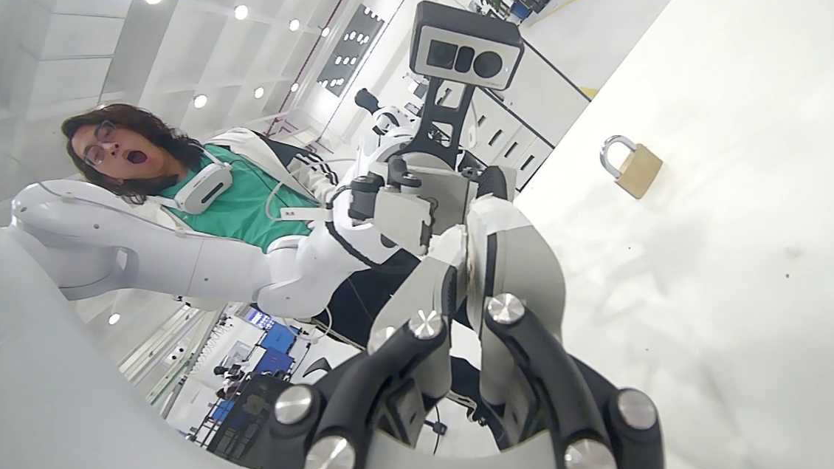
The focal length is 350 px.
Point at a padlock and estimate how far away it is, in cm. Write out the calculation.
Position in the image: (638, 172)
Endpoints: (616, 179), (641, 145)
Apparent span = √((641 - 616)² + (179 - 145)²) = 42 px
Real span ≈ 4.1 cm
Depth = focal length × real span / apparent span = 350 × 4.1 / 42 = 34.2 cm
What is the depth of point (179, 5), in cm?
357.8
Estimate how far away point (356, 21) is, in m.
5.949
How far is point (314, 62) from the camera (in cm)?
616.1
